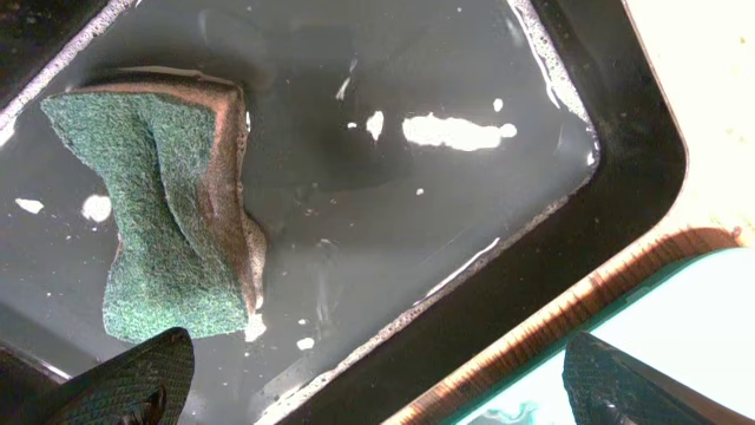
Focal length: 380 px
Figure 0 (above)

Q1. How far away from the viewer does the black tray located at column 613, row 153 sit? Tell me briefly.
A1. I'd estimate 16 centimeters.

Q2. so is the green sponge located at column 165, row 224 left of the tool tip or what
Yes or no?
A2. yes

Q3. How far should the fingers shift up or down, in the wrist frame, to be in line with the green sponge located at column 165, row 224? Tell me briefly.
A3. That's 1 centimeter up, gripper frame.

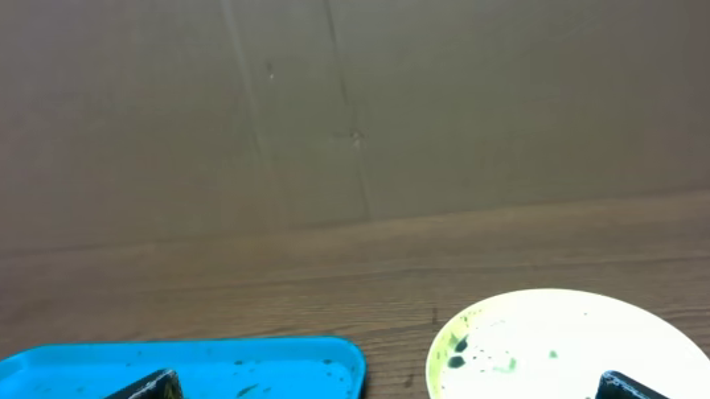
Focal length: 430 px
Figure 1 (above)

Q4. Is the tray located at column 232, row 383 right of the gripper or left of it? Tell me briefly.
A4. I'm going with left.

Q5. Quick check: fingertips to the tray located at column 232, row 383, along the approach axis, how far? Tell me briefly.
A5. Around 22 centimeters forward.

